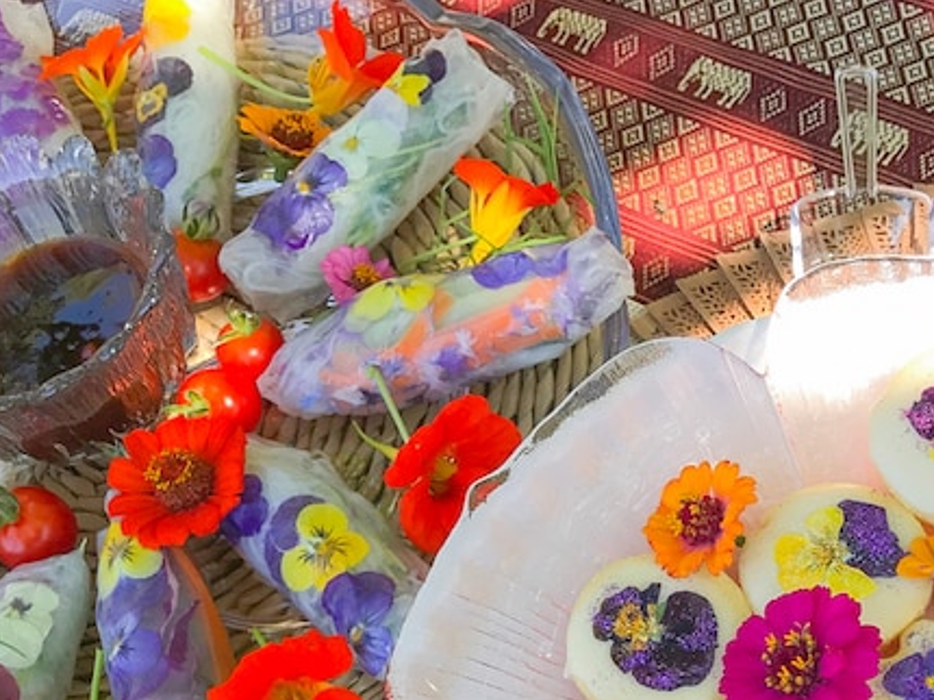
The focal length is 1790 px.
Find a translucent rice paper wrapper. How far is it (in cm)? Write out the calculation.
Location: (450, 327)
Endpoints: (259, 388), (628, 270)
Span in the image = √((628 − 259)² + (388 − 270)²) = 387 px
True span ≈ 10.8 cm
Depth = focal length × true span / span in the image = 1790 × 10.8 / 387 = 50.0 cm
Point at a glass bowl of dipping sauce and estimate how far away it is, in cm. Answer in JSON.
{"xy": [29, 301], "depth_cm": 52.3}
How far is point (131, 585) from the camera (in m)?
0.473
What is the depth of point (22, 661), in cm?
48.0
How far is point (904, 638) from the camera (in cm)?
40.8
